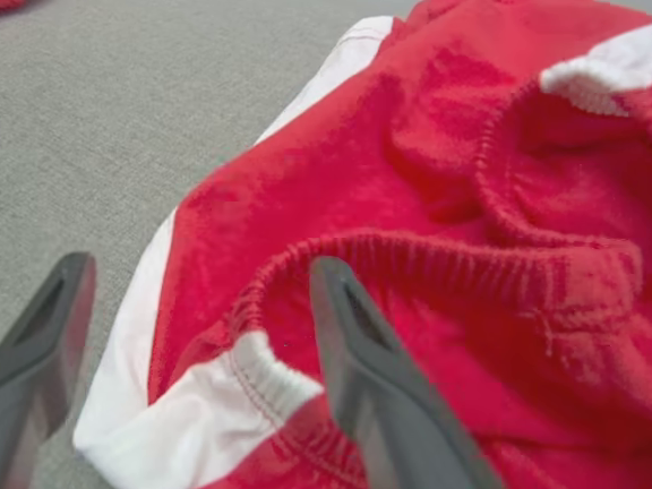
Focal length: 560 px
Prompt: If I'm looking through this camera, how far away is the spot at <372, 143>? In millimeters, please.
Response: 184 millimeters

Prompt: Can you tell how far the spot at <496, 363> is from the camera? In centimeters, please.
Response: 15.0 centimeters

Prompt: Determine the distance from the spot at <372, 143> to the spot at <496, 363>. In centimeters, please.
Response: 7.6 centimeters

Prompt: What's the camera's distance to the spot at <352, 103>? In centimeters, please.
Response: 18.1 centimeters

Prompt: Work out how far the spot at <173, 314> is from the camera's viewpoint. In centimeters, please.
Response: 15.2 centimeters

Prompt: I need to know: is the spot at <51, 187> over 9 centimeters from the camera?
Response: yes

